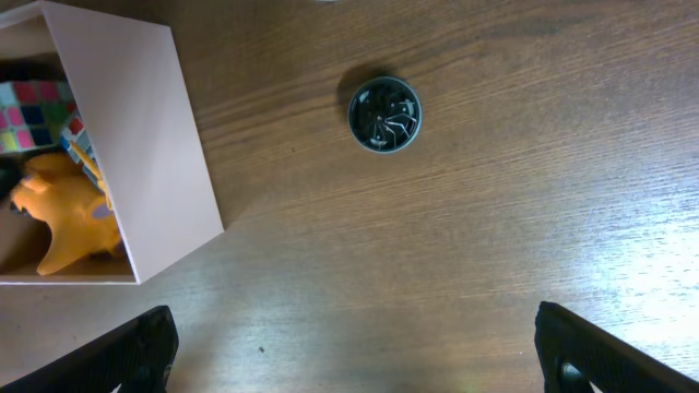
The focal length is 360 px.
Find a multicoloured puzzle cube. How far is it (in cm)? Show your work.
Location: (37, 102)
Edge pixels: (37, 81), (37, 149)
Span in the image = 149 - 81 = 68 px
True span ~ 5.9 cm
Distance from the camera = focal length * true span / span in the image = 360 * 5.9 / 68 = 31.2 cm
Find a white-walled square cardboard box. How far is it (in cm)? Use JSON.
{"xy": [115, 49], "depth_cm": 24.6}
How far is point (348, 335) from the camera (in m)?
0.34
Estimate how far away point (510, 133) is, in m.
0.25
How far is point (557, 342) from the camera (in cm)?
7.9
